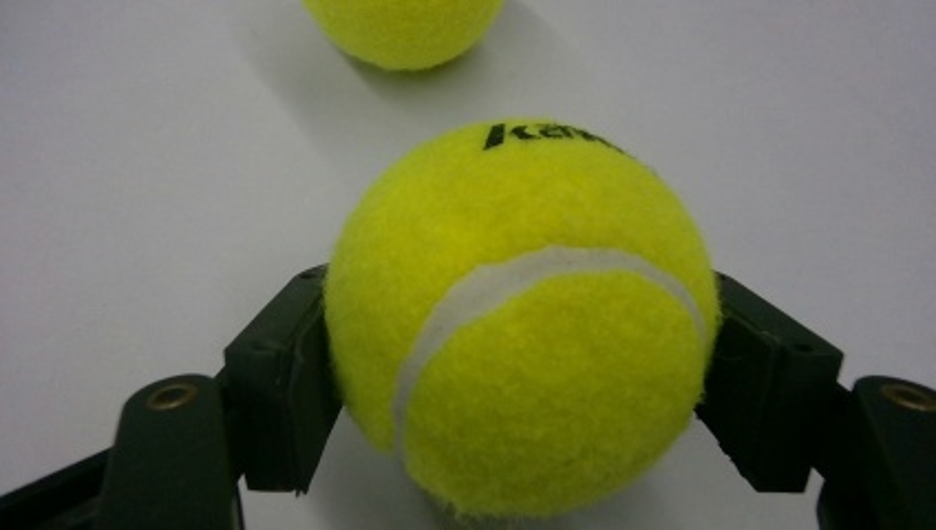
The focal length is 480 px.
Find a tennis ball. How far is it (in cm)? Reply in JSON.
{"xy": [522, 299], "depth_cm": 5.6}
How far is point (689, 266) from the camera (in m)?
0.064
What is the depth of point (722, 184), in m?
0.155
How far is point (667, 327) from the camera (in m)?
0.060
